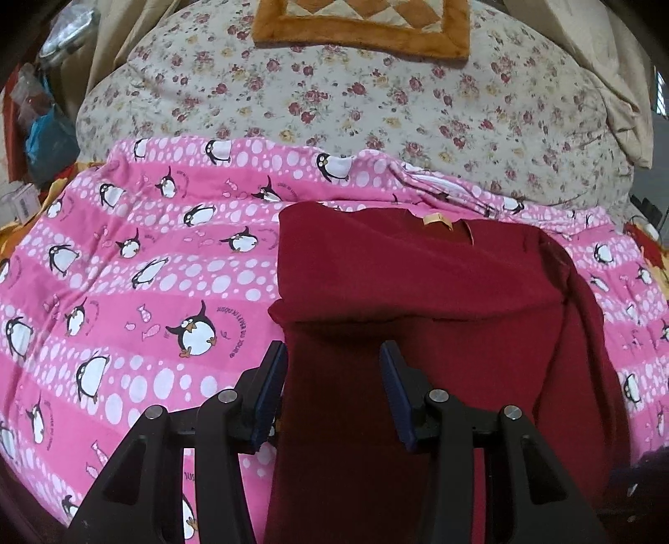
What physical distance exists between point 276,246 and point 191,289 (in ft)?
0.35

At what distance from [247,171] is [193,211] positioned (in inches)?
4.09

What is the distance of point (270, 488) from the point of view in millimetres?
108

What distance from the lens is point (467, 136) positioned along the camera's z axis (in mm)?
351

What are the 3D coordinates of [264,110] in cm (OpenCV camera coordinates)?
(-11.8, -28.6, 35.4)

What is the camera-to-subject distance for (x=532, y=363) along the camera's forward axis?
0.505ft

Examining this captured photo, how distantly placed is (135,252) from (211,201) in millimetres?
146

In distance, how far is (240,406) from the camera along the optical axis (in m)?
0.07

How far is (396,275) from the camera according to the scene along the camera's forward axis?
203 mm

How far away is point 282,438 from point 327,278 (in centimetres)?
11.8

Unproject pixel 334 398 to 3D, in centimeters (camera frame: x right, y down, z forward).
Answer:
(0.0, 6.8, 13.7)

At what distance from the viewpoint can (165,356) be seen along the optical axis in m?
0.16

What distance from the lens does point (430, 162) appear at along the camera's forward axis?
0.35 metres

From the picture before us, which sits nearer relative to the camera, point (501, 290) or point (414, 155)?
point (501, 290)

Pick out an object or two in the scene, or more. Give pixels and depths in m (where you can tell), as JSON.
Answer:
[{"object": "tan neck label", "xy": [437, 218], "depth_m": 0.324}, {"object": "pink penguin blanket", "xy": [146, 272], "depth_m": 0.234}, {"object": "dark red garment", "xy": [418, 293]}, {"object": "floral quilt", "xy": [334, 92], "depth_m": 0.335}, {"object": "orange-edged patchwork cushion", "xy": [359, 21]}]

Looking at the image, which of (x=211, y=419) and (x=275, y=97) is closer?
(x=211, y=419)

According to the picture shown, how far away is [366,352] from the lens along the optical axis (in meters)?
0.16
